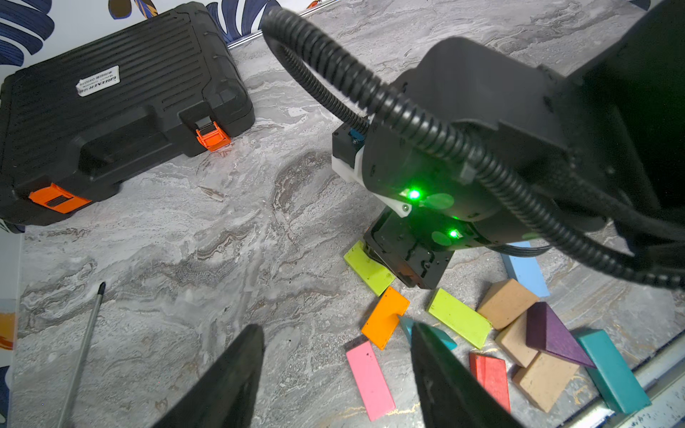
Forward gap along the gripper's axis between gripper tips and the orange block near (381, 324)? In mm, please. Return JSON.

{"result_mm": 118}

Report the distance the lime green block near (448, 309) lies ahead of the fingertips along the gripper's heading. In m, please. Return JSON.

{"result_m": 0.125}

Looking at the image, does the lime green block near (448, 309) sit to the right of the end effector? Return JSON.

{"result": true}

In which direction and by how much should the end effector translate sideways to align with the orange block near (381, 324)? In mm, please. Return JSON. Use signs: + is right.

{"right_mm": 50}

